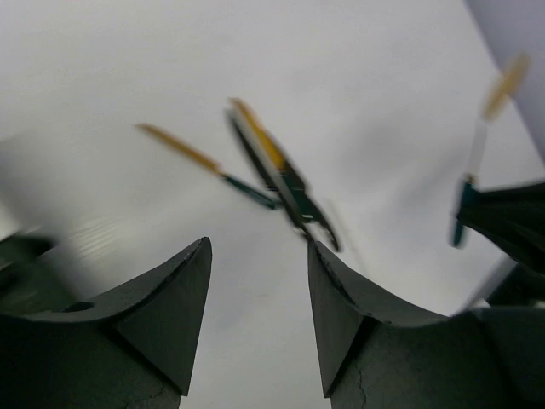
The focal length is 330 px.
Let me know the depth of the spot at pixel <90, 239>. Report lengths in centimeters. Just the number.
35
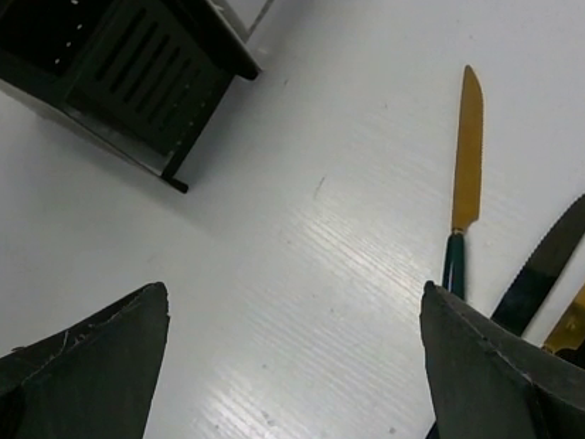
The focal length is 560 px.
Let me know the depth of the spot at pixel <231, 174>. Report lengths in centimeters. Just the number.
40
